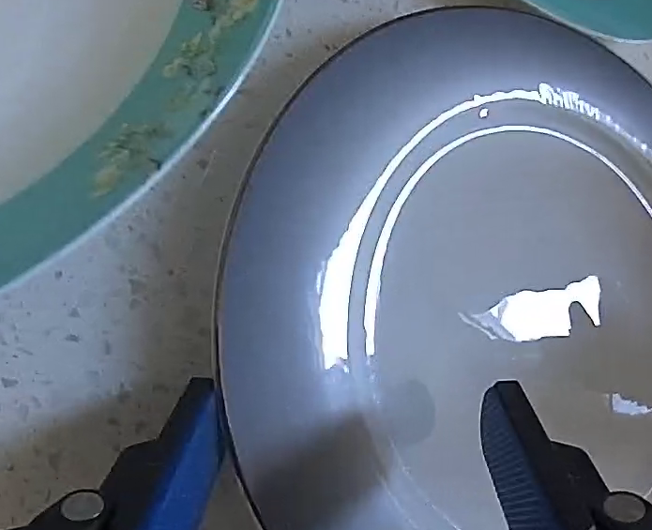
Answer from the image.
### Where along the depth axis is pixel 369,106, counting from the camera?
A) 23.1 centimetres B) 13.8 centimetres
B

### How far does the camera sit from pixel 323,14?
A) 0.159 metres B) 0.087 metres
A

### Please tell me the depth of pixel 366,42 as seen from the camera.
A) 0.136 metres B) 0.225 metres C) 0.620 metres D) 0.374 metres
A

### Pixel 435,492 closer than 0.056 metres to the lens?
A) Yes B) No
B

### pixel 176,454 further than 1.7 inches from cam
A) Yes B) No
A

